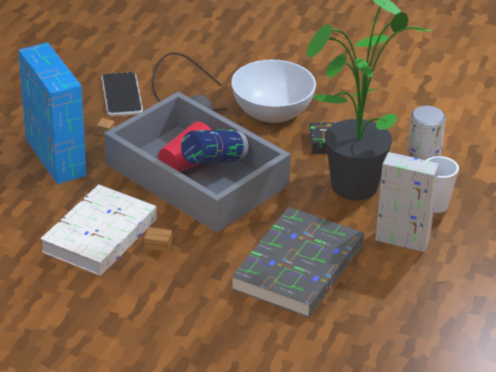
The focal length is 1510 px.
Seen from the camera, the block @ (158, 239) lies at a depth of 9.0 feet.
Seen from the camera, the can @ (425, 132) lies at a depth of 9.4 feet.
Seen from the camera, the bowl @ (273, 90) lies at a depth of 10.3 feet.
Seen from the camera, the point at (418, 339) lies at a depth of 8.4 feet.
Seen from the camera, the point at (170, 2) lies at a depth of 11.3 feet.
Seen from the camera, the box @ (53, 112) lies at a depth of 9.2 feet.
